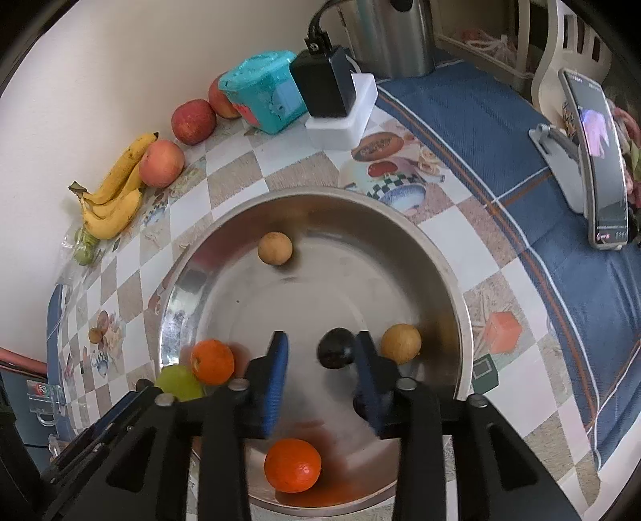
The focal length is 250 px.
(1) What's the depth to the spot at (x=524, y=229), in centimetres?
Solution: 14.3 cm or so.
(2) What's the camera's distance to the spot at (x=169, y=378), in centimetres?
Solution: Close to 14.5 cm.
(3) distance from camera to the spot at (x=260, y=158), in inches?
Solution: 9.7 in.
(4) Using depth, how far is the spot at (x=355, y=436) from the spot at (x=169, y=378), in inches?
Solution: Looks like 5.5 in.
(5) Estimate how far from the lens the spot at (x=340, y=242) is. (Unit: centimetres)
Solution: The spot at (x=340, y=242) sits about 18.1 cm away.
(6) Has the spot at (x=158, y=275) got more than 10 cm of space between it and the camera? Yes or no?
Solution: Yes.
